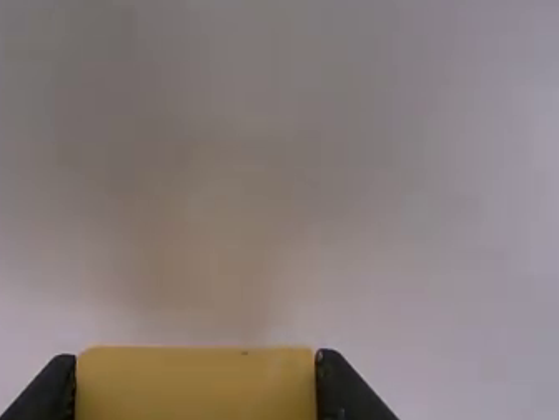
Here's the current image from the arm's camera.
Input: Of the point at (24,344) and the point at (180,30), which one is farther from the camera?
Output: point at (24,344)
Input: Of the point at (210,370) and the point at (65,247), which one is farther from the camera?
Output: point at (65,247)
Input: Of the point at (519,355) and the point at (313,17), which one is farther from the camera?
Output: point at (519,355)
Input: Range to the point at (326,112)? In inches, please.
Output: 4.0
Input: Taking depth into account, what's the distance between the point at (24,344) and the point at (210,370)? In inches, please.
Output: 2.6
